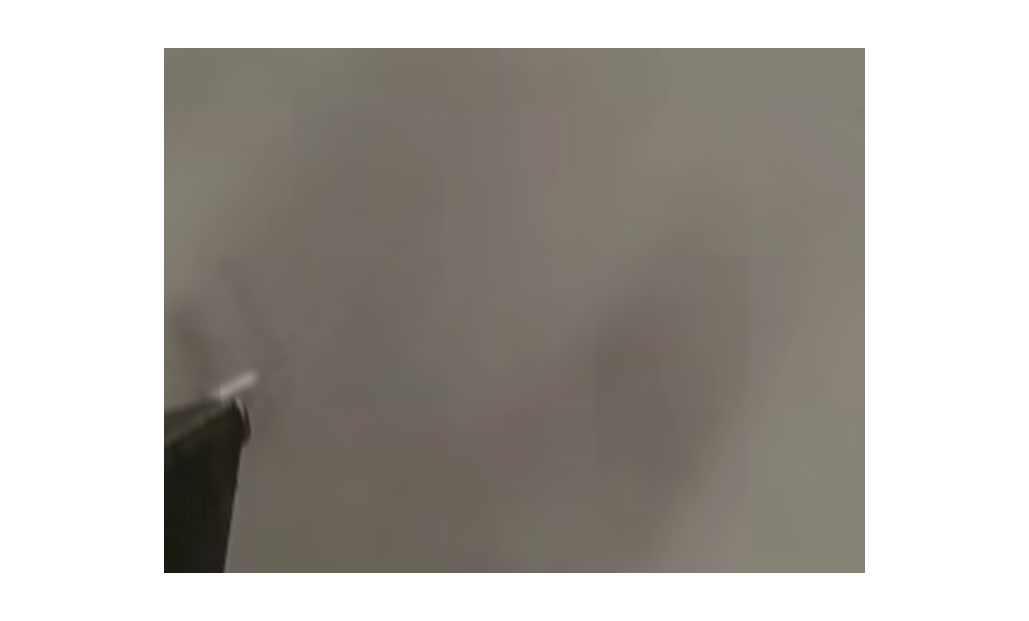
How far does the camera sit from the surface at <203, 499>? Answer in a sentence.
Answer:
It's 8.4 centimeters away.
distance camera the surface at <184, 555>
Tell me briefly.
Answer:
7.8 centimeters.
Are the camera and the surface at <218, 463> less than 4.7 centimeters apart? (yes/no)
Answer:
no
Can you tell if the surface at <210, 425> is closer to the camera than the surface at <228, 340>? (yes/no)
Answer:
yes
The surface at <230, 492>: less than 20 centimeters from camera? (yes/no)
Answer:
yes
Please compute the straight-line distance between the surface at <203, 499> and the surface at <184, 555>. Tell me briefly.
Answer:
0.7 centimeters
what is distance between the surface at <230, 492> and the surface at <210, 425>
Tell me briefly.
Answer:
Looks like 1.0 centimeters.
